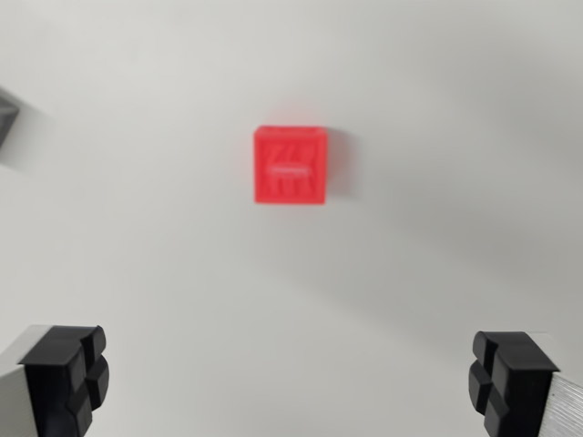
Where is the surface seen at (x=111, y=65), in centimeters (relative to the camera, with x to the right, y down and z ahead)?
(-14.8, -12.2, 36.7)

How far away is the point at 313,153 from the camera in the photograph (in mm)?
339

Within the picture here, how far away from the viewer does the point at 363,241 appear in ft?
1.338

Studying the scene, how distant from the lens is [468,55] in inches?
14.45

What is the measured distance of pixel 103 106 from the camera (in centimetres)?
37.5

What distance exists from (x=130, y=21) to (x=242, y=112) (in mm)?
108

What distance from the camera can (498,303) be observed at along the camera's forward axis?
425 mm

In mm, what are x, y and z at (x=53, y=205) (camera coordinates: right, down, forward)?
(-210, -12, 397)

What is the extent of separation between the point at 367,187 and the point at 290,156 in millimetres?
88

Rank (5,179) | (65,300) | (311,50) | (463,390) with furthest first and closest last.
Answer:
1. (463,390)
2. (65,300)
3. (5,179)
4. (311,50)

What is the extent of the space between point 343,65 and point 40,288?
1.080 ft

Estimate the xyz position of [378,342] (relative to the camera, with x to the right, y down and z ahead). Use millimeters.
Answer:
(75, 116, 435)

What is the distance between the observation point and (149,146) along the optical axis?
1.261ft

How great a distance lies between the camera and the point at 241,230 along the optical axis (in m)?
0.405

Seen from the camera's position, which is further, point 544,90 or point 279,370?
point 279,370

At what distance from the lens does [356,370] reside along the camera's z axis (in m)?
0.443

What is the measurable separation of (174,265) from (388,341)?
0.210 meters

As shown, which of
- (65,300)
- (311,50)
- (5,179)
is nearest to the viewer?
(311,50)

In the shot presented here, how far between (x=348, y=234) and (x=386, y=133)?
0.303ft

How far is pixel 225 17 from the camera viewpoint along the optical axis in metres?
0.358

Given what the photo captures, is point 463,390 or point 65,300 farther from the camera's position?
point 463,390

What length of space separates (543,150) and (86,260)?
1.323ft

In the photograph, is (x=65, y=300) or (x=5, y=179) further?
(x=65, y=300)
